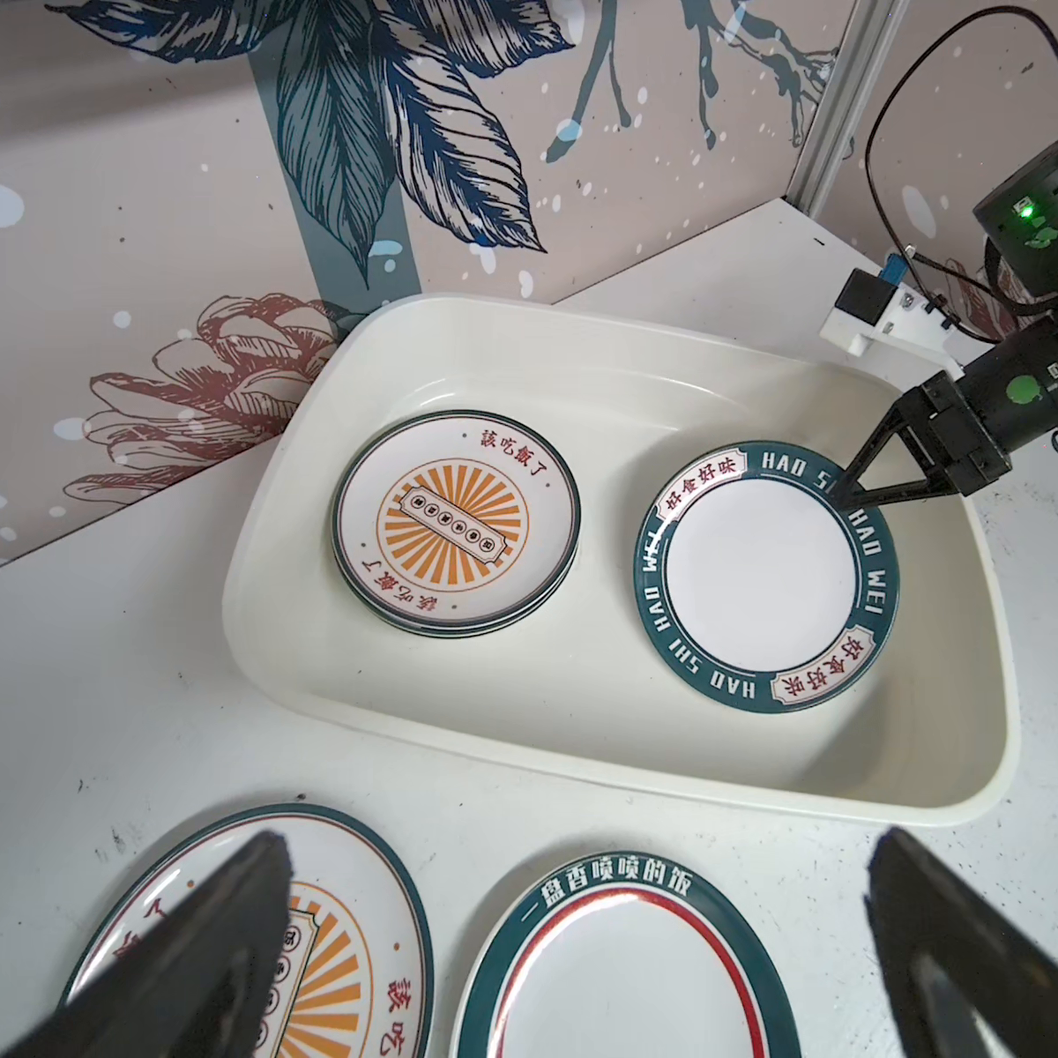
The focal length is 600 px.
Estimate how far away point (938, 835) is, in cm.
38.7
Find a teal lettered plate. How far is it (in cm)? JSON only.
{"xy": [766, 578], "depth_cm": 45.0}
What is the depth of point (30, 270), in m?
0.345
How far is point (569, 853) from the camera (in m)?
0.360
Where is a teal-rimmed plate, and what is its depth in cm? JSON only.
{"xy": [624, 964], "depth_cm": 32.8}
